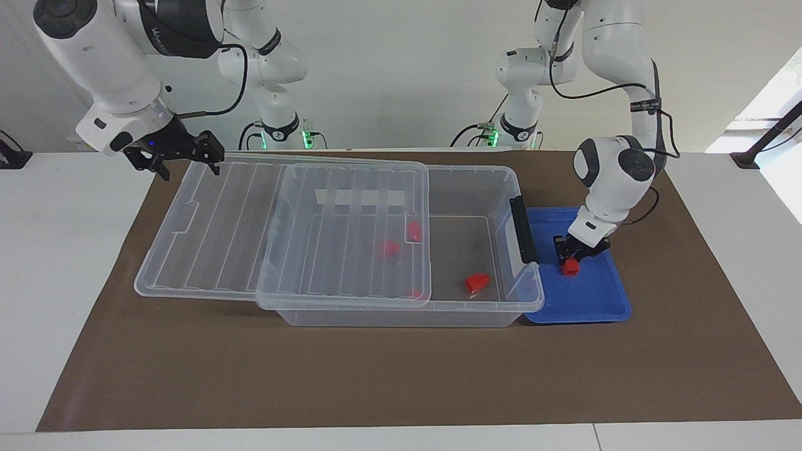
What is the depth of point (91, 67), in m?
0.46
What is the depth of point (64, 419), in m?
0.78
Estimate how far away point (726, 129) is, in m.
2.06
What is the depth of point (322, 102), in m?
1.82
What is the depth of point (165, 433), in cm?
76.9
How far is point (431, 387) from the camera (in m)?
0.83
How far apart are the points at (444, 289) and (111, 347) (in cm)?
77.7
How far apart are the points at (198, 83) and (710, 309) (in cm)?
200.6
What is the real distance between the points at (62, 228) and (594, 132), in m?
2.24
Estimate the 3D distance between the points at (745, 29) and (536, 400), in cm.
183.6
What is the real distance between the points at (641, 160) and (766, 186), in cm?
84.7
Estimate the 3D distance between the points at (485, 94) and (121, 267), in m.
1.58
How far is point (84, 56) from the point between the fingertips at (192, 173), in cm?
30.8
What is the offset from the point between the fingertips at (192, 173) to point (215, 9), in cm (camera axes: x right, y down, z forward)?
14.4, -19.9, -20.7
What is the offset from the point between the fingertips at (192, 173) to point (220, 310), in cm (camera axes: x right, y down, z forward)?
-3.2, 30.4, 18.2
